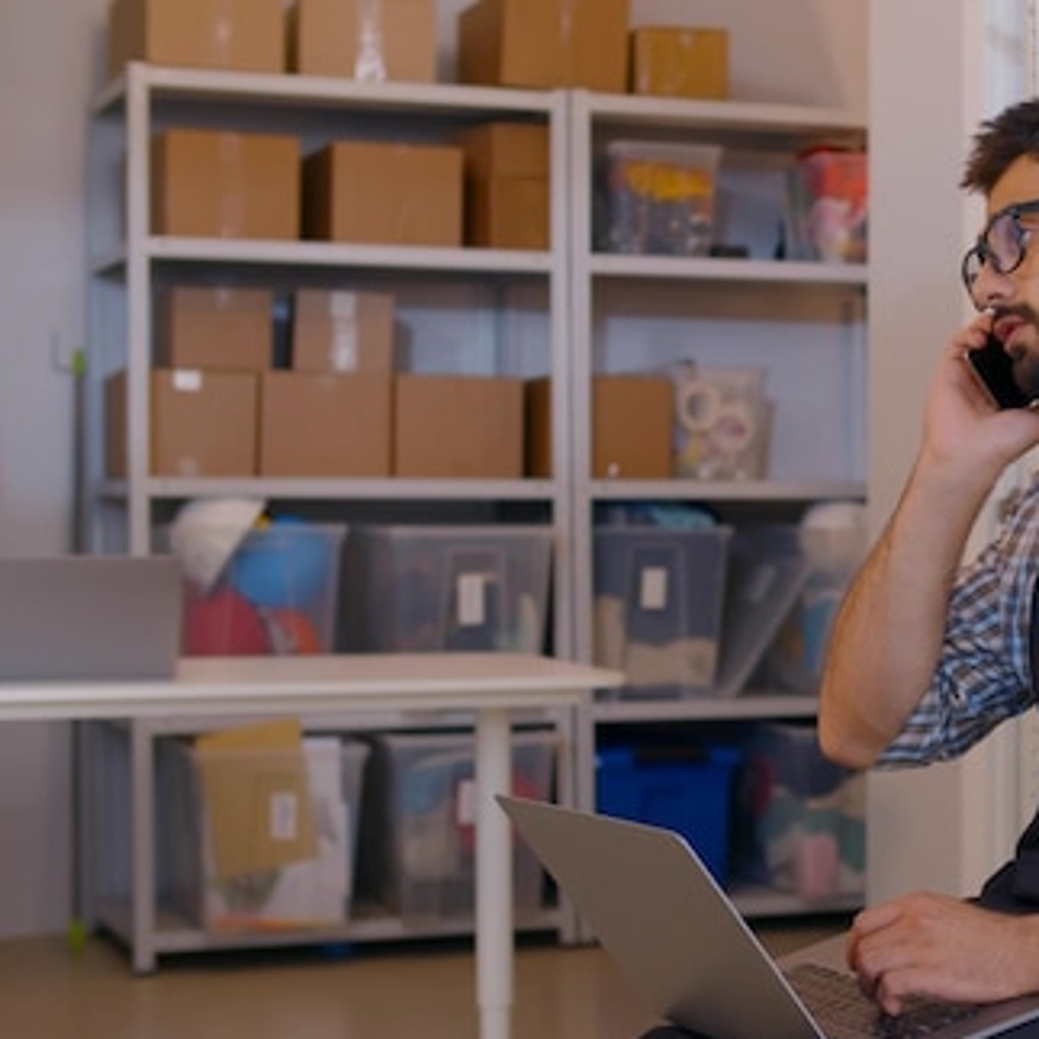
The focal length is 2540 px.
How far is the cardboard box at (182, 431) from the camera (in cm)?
524.2
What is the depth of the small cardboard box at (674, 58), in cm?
566.8
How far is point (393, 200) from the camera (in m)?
5.39
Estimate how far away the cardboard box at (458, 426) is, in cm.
543.0
